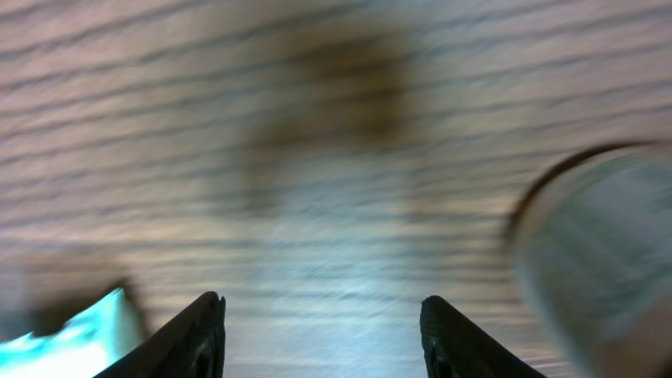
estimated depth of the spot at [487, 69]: 96 millimeters
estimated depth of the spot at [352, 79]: 99 millimeters
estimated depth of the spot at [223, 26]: 94 millimeters
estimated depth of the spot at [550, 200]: 108 millimeters
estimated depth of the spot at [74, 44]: 98 millimeters
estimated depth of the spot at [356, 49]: 95 millimeters
